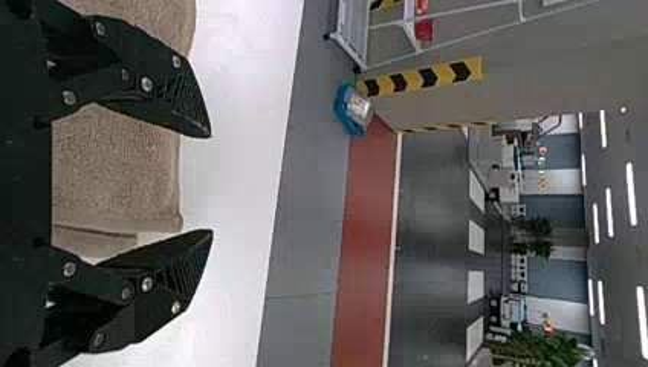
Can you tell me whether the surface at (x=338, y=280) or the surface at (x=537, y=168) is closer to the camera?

The surface at (x=338, y=280)

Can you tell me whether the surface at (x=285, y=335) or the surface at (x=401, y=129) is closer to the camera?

The surface at (x=285, y=335)

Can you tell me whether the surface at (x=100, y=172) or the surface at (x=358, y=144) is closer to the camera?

The surface at (x=100, y=172)

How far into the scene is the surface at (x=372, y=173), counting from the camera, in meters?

Approximately 2.53m

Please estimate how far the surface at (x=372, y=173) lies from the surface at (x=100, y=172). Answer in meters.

Approximately 2.36m

